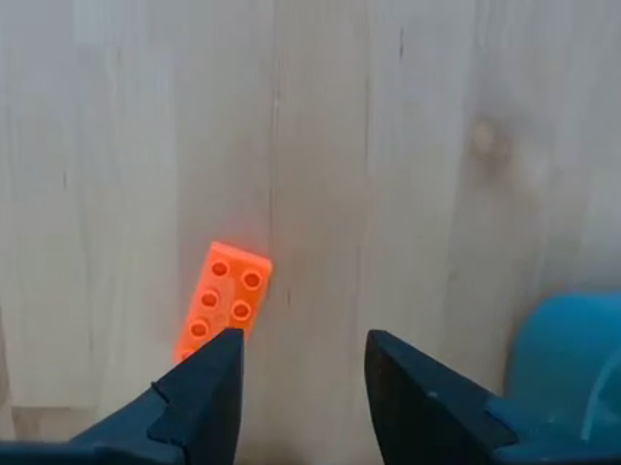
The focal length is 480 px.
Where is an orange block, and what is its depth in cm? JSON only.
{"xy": [223, 299], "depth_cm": 23.3}
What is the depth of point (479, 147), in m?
0.238
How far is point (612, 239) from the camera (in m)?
0.251
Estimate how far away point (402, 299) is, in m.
0.255
